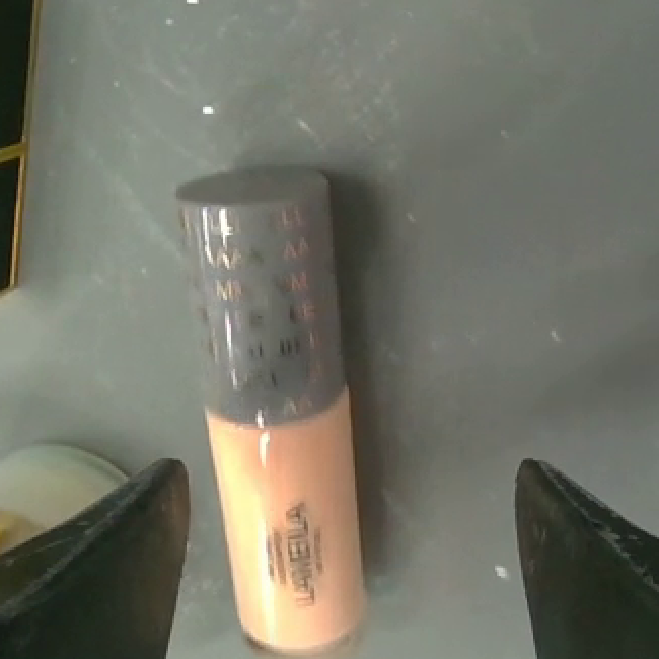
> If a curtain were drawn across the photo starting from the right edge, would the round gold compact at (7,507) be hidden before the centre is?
no
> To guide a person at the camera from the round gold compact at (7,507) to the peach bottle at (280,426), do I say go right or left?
right
